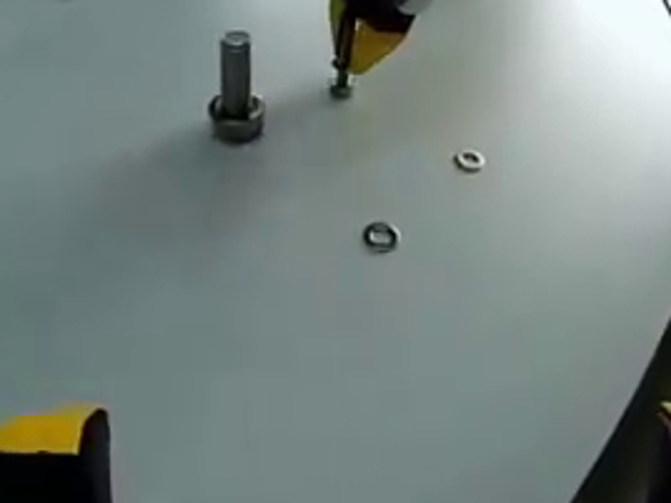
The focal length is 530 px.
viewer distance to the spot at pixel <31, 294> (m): 0.232
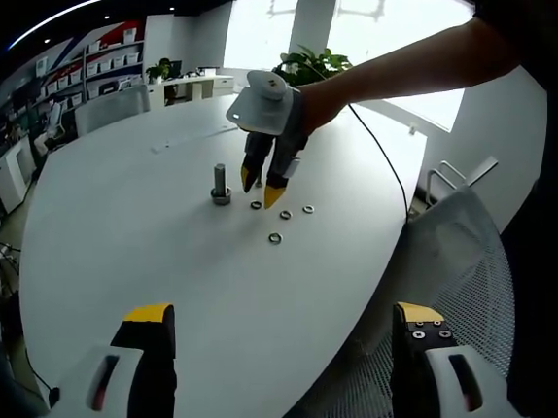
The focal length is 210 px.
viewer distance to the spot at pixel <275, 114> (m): 0.212
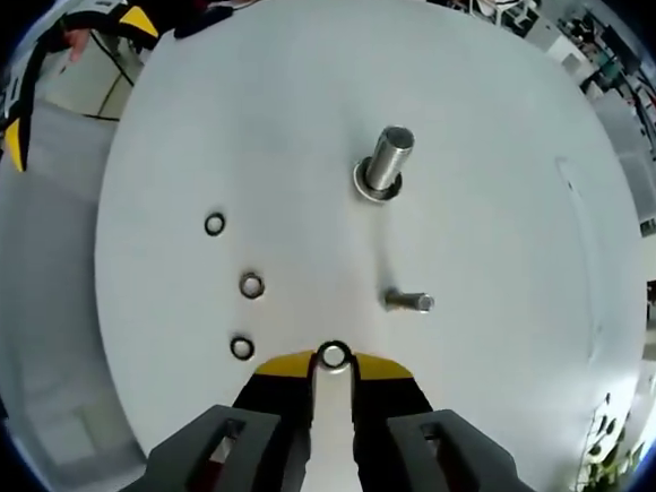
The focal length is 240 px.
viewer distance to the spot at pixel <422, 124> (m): 0.193
